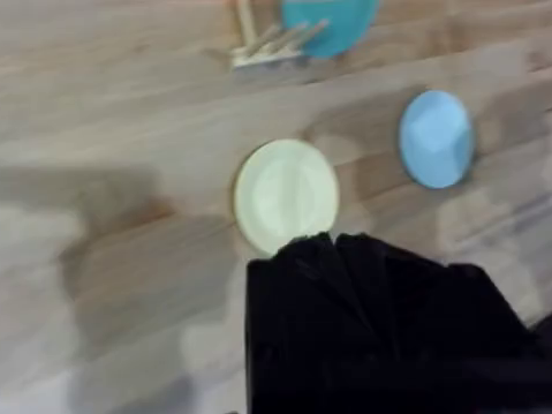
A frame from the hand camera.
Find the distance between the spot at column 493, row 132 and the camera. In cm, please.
57.6 cm
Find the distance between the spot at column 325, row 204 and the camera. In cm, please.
44.3 cm
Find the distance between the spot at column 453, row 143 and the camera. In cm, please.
53.1 cm
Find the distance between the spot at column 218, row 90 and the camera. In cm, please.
39.3 cm
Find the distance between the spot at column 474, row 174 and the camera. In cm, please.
55.7 cm
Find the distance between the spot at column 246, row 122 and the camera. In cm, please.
40.5 cm
